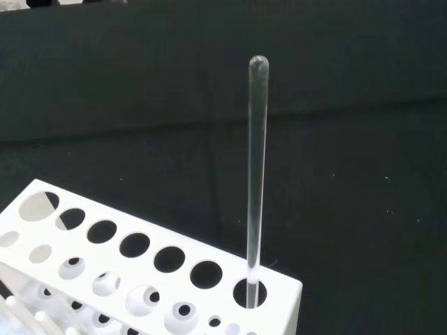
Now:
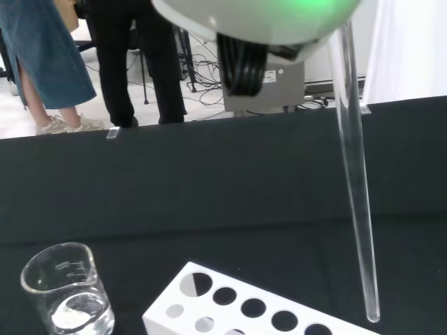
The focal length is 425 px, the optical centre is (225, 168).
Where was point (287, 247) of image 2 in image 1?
[177, 154]
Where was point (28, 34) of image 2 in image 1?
out of view
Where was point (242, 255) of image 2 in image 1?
[126, 164]
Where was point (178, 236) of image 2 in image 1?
[55, 144]
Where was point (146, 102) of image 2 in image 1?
out of view
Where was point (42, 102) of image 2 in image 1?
out of view
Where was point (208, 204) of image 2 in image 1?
[95, 105]
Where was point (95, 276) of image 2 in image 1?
out of view
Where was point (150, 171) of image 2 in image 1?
[30, 65]
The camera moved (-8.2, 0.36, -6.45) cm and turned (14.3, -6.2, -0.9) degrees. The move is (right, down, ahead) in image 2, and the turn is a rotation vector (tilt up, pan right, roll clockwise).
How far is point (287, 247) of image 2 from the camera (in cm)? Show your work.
Match in image 1: (177, 154)
Lens distortion: small
Without the rotation = (177, 154) rotated by (-14.3, 6.2, 0.9) degrees = (222, 261)
Shift in x = 222 - 287 = -65 px
Pixels from centre = 222 - 225 = -3 px
Depth = (focal length × move right - pixels from centre × move ahead) / shift = (425 × (-8.2) - (-3) × (-6.45)) / (-65) = (-3485 - 19.35) / (-65) = -3504.35 / (-65) = 53.9 cm
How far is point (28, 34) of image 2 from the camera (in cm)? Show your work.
Match in image 1: out of view, so can't triangulate
Depth ≈ 219.7 cm
